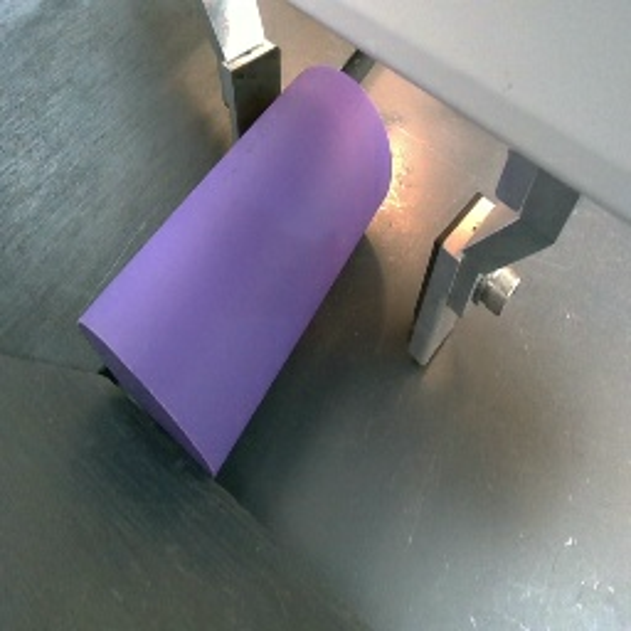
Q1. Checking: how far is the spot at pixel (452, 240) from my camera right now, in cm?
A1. The camera is 10.8 cm from the spot at pixel (452, 240).

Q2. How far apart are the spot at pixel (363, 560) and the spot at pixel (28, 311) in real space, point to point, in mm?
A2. Somewhere around 121 mm.

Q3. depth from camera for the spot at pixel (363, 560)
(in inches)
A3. It's 4.1 in away.

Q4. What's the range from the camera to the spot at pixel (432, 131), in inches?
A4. About 7.5 in from the camera.

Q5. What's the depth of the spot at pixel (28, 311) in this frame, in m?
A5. About 0.126 m.

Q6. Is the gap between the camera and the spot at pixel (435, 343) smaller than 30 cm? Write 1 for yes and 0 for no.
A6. 1

